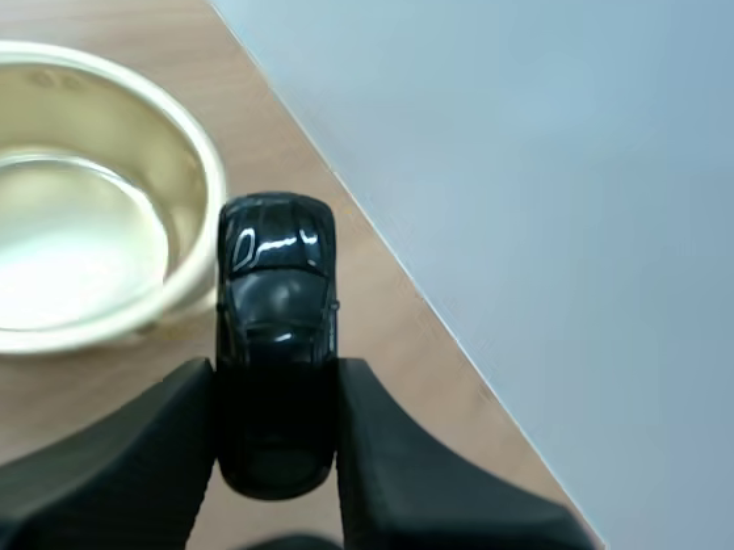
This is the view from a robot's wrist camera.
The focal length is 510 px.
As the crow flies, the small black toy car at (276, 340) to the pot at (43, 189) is 0.244 meters.
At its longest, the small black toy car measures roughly 0.067 meters.
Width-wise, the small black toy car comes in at 0.026 meters.
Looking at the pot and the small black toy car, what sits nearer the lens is the small black toy car.
